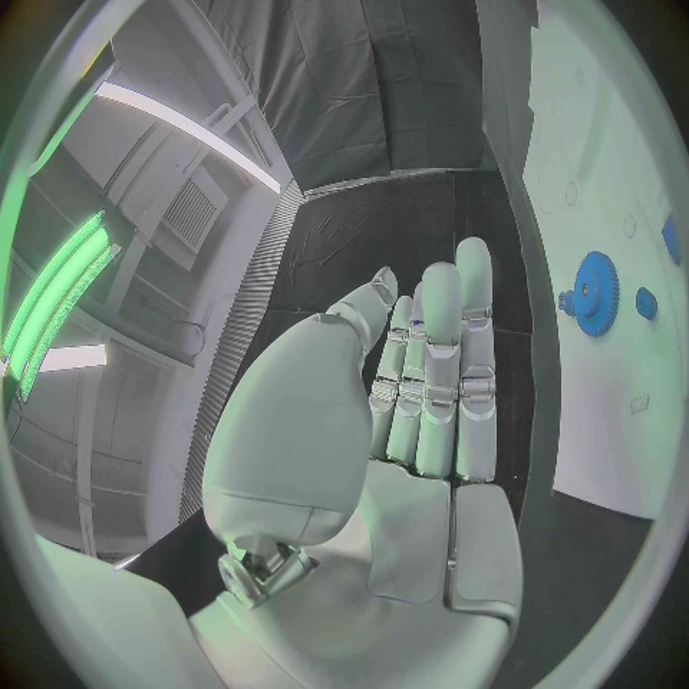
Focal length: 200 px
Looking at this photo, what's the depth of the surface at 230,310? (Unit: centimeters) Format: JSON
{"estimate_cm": 127.7}
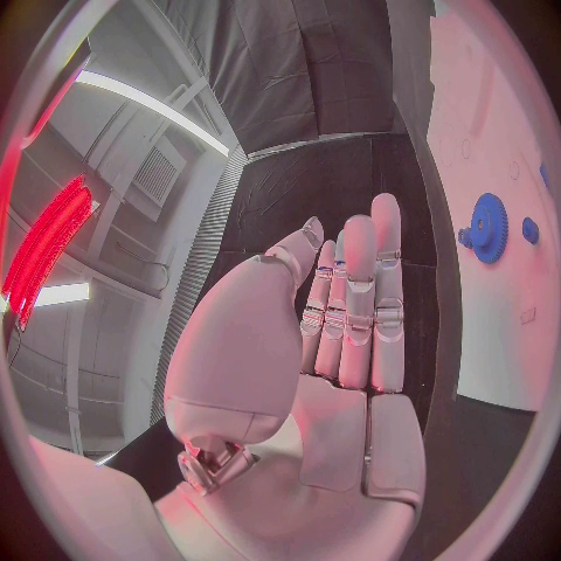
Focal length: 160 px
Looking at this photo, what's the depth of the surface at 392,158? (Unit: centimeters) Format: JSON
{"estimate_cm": 73.2}
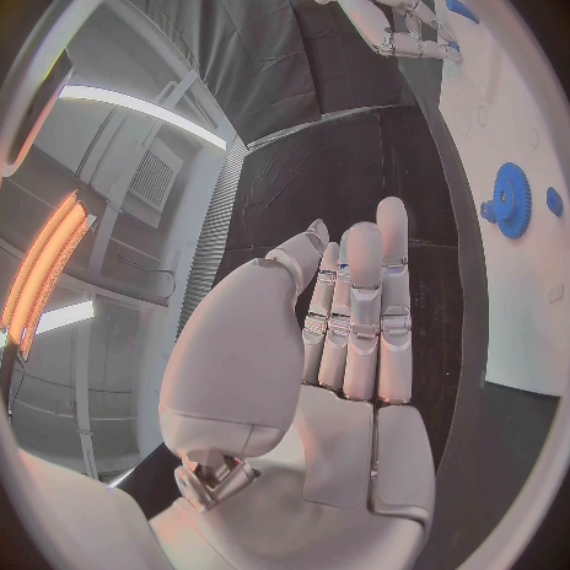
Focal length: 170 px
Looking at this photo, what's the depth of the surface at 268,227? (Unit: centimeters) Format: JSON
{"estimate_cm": 96.2}
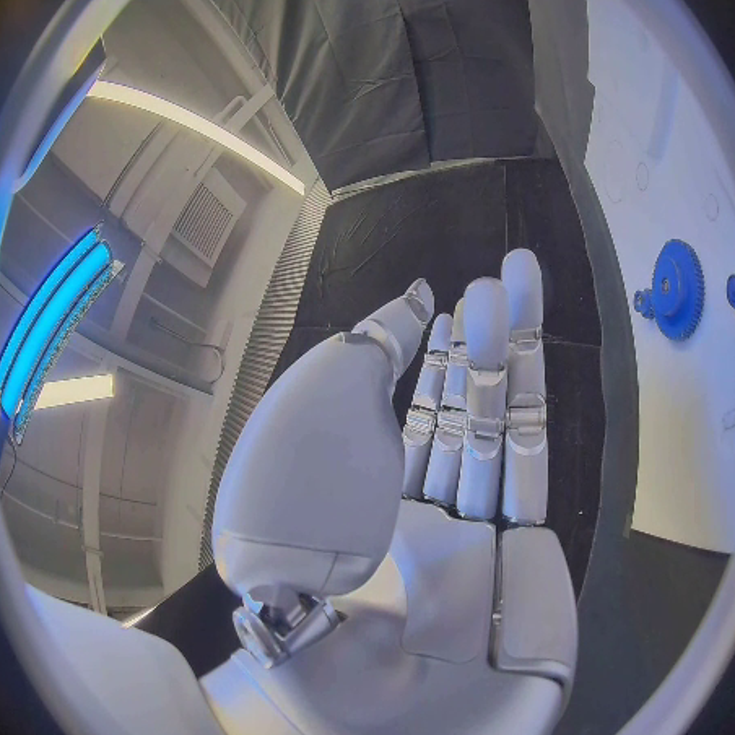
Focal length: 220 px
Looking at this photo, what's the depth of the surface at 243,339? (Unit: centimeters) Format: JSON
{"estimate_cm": 135.9}
